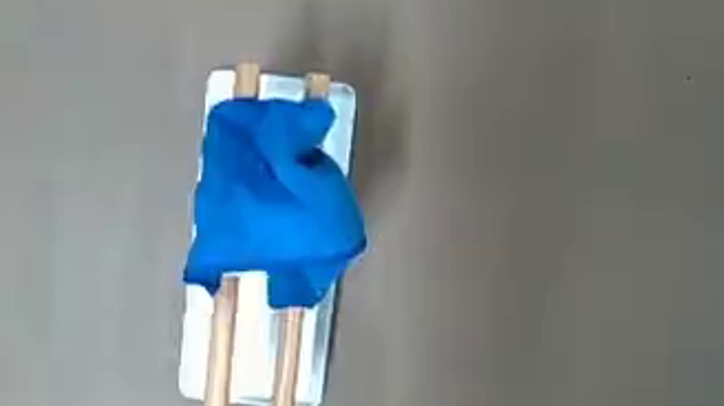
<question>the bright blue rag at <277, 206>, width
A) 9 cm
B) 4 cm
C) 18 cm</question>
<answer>A) 9 cm</answer>
